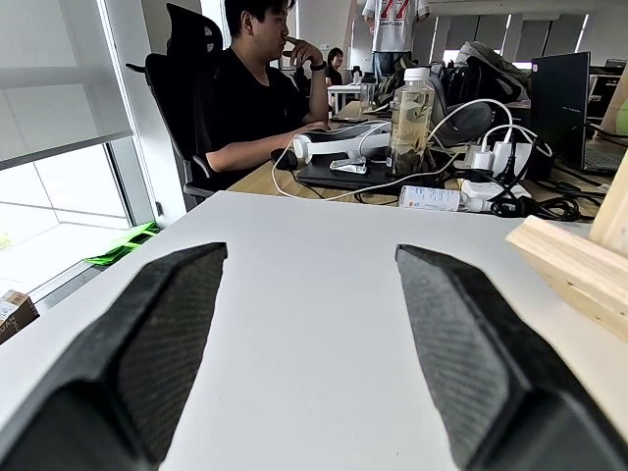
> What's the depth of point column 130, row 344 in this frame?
about 54 millimetres
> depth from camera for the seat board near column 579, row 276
about 206 millimetres
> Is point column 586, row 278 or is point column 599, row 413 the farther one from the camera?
point column 586, row 278
